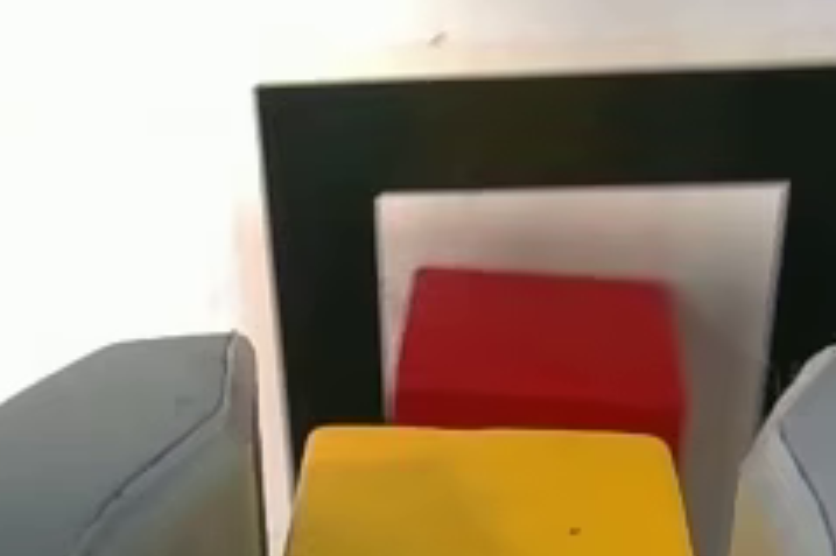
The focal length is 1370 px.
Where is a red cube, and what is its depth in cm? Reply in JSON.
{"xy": [543, 351], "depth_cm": 19.7}
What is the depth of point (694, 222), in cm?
20.9
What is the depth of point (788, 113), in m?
0.20
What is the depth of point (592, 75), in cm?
19.9
